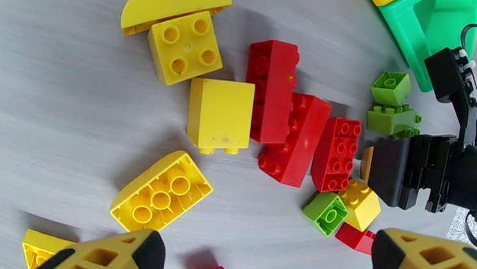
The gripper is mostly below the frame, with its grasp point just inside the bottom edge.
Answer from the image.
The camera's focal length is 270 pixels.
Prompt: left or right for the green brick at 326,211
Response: right

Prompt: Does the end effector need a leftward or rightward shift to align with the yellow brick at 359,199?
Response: right

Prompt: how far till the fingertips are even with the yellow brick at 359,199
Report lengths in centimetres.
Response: 11.6

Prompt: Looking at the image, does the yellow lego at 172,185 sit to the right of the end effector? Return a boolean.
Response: False

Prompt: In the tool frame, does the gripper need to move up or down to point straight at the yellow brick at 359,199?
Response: down

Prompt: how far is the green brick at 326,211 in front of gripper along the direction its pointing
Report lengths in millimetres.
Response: 106

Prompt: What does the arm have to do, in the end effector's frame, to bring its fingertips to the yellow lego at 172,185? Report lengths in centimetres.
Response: left 5.6, down 2.2 and forward 6.3

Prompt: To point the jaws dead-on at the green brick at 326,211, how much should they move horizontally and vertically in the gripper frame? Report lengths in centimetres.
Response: right 5.9 and down 9.1

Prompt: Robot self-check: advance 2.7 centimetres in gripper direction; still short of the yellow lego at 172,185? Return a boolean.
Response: True

